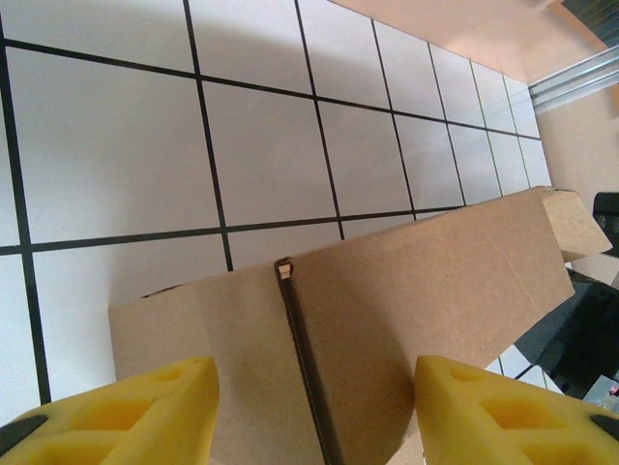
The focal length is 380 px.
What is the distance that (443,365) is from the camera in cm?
8.2

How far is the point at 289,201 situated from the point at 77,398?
212 mm

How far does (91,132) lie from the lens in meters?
0.198

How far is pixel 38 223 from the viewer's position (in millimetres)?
177

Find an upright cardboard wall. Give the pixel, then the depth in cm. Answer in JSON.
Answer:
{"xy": [406, 291], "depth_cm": 10.0}

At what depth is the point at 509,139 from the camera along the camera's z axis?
21.27 inches

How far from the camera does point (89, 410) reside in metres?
0.067

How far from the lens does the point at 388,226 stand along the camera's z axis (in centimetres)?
33.6

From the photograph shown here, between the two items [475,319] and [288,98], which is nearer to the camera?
[475,319]

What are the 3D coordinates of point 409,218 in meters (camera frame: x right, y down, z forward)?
(0.095, -0.015, 0.357)

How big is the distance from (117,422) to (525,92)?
2.385 feet

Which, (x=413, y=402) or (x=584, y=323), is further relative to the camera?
(x=584, y=323)

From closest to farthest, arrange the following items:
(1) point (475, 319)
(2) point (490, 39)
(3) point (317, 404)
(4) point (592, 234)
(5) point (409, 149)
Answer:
(3) point (317, 404)
(1) point (475, 319)
(4) point (592, 234)
(5) point (409, 149)
(2) point (490, 39)

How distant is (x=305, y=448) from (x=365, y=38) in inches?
14.70

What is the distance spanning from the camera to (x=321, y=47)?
32.4 cm

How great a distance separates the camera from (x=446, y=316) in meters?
0.109

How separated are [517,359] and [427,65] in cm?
35.3

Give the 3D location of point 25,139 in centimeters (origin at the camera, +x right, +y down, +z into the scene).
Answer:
(-13.4, -4.5, 17.9)
